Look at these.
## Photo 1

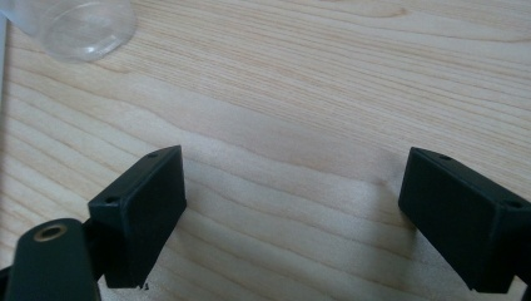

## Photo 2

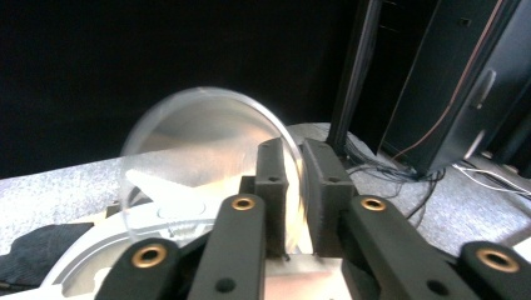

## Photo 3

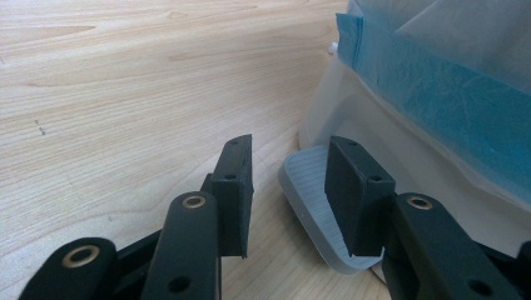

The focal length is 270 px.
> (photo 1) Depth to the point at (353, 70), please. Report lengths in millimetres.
From where the picture was taken, the point at (353, 70) is about 133 millimetres away.
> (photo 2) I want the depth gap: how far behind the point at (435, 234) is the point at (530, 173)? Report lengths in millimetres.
The distance from the camera to the point at (530, 173) exceeds that to the point at (435, 234) by 357 millimetres.
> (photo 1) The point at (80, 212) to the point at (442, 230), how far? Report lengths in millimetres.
The vector from the point at (80, 212) to the point at (442, 230) has a length of 120 millimetres.
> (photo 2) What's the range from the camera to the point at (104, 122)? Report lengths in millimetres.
The point at (104, 122) has a depth from the camera of 1224 millimetres.
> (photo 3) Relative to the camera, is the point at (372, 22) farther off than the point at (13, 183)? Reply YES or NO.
NO
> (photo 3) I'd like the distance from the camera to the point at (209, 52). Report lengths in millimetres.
The depth of the point at (209, 52) is 234 millimetres.
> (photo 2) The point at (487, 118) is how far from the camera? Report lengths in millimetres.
The depth of the point at (487, 118) is 1543 millimetres.
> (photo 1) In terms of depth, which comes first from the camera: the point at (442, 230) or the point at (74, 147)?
Of the point at (442, 230) and the point at (74, 147), the one in front from the camera's view is the point at (442, 230).
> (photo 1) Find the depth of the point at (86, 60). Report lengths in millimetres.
The point at (86, 60) lies at roughly 136 millimetres from the camera.
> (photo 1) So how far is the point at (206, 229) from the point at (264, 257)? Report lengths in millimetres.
A straight line from the point at (206, 229) to the point at (264, 257) would be 23 millimetres long.
